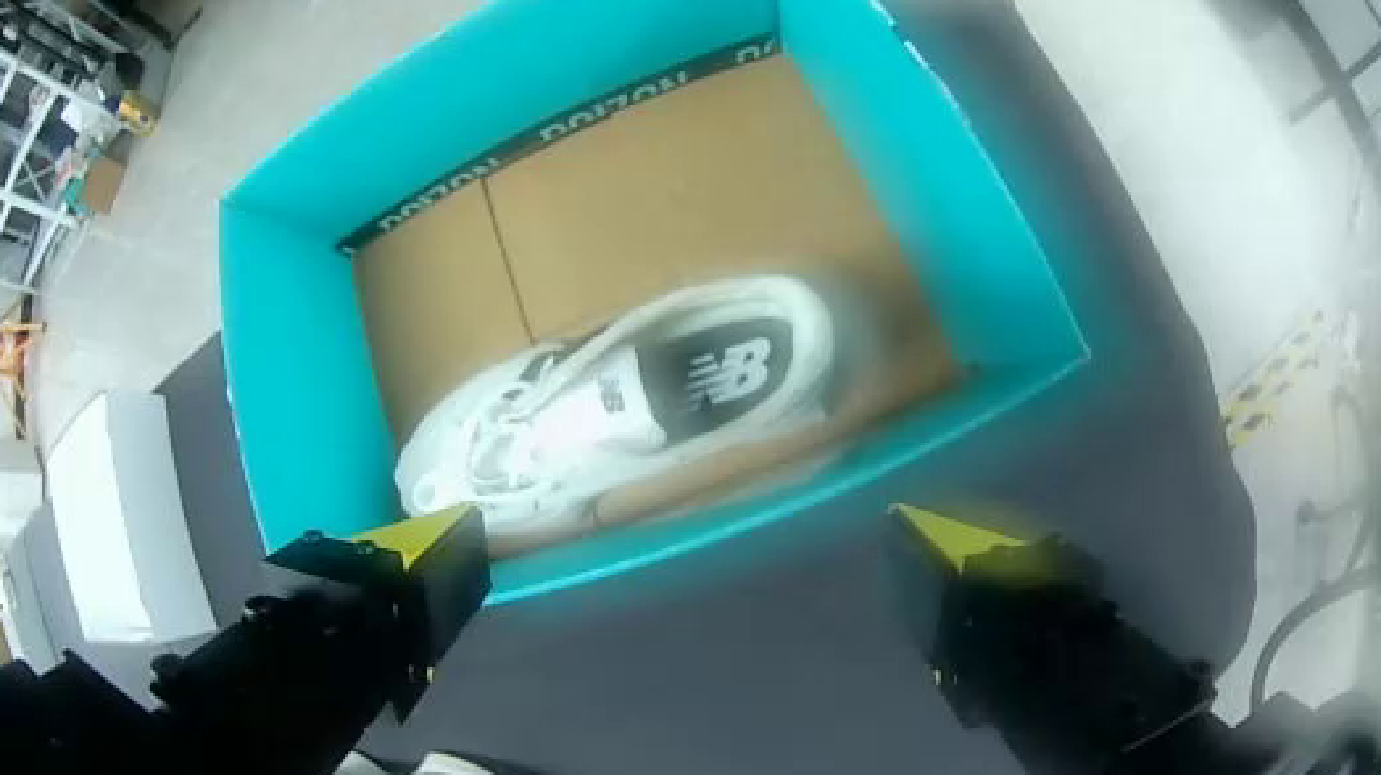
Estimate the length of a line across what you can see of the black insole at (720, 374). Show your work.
True span ≈ 4.8 cm
Edge pixels: (709, 327), (732, 418)
Span in pixels = sqrt((732 - 709)^2 + (418 - 327)^2) = 94 px
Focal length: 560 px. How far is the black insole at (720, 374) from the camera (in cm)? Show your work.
Depth = focal length * true span / span in pixels = 560 * 4.8 / 94 = 28.6 cm
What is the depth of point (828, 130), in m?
0.364
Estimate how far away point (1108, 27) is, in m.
1.037
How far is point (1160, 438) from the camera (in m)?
0.293
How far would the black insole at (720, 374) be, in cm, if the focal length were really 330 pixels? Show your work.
Depth = focal length * true span / span in pixels = 330 * 4.8 / 94 = 16.9 cm
